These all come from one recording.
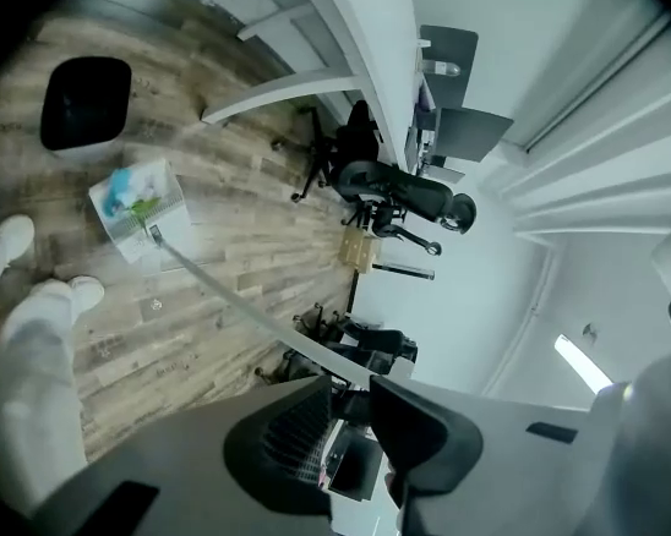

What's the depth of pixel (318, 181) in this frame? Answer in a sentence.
The depth of pixel (318, 181) is 1.53 metres.
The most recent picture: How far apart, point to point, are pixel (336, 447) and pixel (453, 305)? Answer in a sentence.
Going straight from pixel (336, 447) to pixel (453, 305) covers 2.42 metres.
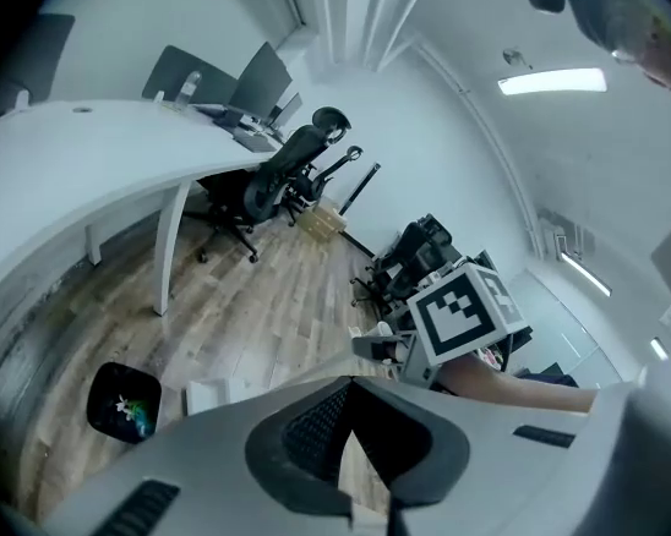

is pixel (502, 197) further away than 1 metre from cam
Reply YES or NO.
YES
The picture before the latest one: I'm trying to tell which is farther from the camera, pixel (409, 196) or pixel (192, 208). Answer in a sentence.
Seen from the camera, of pixel (409, 196) and pixel (192, 208) the further one is pixel (409, 196).
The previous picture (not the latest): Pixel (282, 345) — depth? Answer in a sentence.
The distance between the lens and pixel (282, 345) is 1.58 metres.
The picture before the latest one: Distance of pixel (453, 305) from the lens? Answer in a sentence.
Pixel (453, 305) is at a depth of 2.41 metres.
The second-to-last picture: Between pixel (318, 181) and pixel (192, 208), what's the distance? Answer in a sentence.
Pixel (318, 181) and pixel (192, 208) are 1.07 metres apart.
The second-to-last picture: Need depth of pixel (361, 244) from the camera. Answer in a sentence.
Pixel (361, 244) appears at a camera distance of 2.27 metres.
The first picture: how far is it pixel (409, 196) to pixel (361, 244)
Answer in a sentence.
Measured in 3D, the distance from pixel (409, 196) to pixel (361, 244) is 1.25 metres.
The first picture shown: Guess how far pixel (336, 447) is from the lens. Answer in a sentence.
The distance from the camera to pixel (336, 447) comes out to 1.25 metres.
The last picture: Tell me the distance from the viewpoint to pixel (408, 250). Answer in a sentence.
The range from the camera to pixel (408, 250) is 1.66 metres.
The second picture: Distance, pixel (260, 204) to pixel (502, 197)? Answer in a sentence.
The direct distance between pixel (260, 204) and pixel (502, 197) works out to 3.87 metres.
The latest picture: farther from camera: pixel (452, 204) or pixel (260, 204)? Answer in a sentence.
For pixel (452, 204) versus pixel (260, 204), the deeper object is pixel (452, 204).
